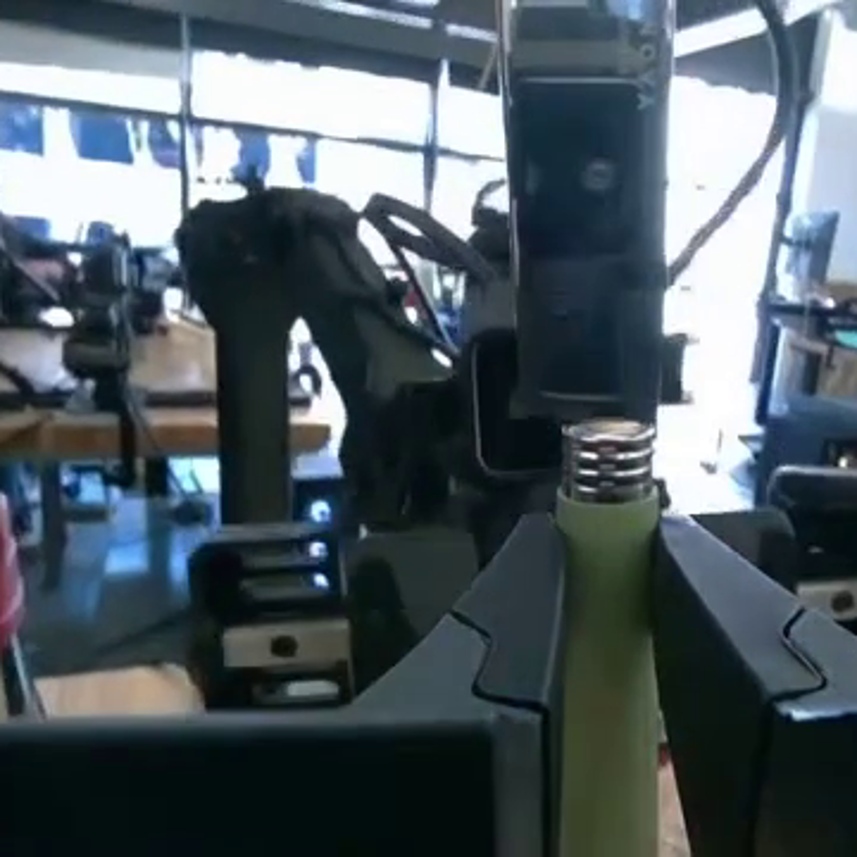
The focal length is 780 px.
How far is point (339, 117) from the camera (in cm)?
392.0
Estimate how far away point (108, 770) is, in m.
0.034
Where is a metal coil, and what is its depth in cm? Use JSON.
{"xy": [608, 443], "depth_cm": 9.8}
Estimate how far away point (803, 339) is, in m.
3.982
